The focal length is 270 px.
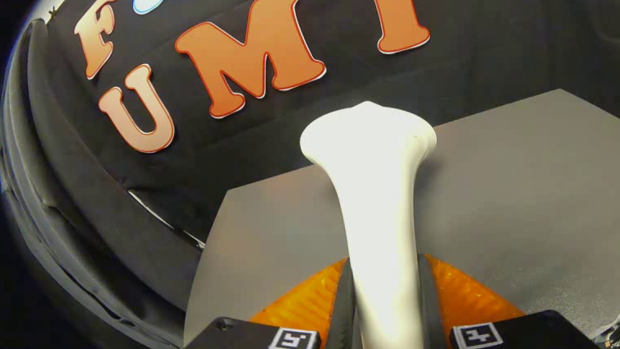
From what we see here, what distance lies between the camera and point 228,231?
1.044 ft

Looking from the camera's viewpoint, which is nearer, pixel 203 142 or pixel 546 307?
pixel 546 307

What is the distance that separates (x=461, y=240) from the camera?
162mm

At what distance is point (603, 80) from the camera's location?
452mm

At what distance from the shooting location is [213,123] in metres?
0.849

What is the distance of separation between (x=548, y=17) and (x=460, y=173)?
1.112 meters

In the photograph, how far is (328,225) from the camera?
0.800 ft

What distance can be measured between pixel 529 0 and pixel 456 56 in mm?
483

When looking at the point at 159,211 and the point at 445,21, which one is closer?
the point at 445,21

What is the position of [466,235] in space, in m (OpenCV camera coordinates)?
(0.108, 0.053, 0.163)

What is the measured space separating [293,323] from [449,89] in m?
1.025

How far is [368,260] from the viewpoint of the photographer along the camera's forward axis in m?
0.129

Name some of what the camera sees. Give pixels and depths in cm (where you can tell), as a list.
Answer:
- white garment steamer [378,208]
- grey table [559,208]: 12.9 cm

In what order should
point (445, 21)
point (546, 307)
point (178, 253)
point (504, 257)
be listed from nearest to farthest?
point (546, 307) → point (504, 257) → point (178, 253) → point (445, 21)

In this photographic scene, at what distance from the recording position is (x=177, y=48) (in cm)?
67.7

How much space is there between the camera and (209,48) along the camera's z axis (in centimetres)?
69.5

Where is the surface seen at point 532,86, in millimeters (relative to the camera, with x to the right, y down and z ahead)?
(946, -439, 813)

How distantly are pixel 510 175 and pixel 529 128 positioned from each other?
91mm
